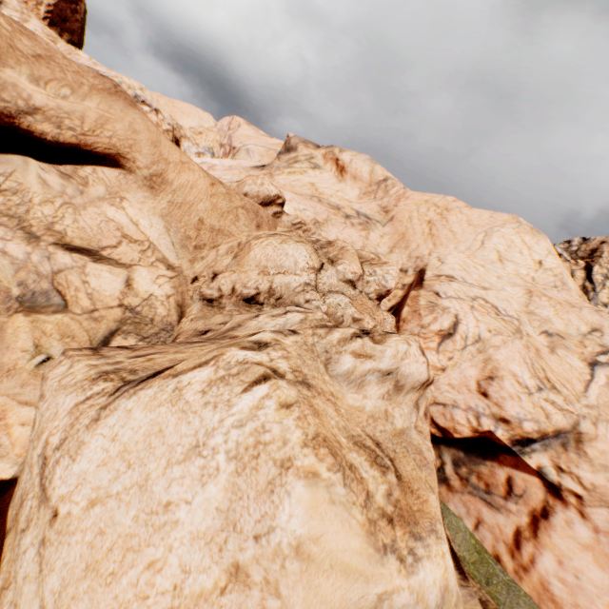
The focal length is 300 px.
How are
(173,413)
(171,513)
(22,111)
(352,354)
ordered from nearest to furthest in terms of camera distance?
(171,513)
(173,413)
(352,354)
(22,111)

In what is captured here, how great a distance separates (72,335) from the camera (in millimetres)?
8750

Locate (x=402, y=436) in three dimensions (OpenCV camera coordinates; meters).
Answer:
(1.78, 2.38, 5.49)

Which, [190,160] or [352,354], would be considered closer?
[352,354]

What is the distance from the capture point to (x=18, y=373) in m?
7.87

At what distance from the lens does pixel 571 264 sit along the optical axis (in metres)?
60.2

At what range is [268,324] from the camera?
27.3 ft

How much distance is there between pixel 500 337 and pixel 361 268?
7.26m

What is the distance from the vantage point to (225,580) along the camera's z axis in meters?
2.90

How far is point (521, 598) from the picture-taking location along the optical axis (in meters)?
11.4

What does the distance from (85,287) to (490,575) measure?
58.7 feet

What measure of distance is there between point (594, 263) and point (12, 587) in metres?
80.6

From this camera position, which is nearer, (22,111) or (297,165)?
(22,111)

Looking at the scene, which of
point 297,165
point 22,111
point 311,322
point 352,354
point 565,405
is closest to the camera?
point 352,354

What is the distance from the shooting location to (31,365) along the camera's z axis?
26.6 feet

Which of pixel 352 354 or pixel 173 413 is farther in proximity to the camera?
pixel 352 354

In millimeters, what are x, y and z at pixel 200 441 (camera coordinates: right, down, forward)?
(-1219, 1598, 3562)

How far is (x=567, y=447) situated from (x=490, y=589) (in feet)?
20.1

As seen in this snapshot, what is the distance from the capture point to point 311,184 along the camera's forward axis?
98.4 ft

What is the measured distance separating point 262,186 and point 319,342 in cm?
1329

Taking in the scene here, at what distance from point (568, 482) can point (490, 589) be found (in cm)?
500

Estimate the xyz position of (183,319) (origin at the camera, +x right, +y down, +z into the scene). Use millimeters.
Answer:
(-4638, 564, 11641)

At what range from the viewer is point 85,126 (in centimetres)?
1021
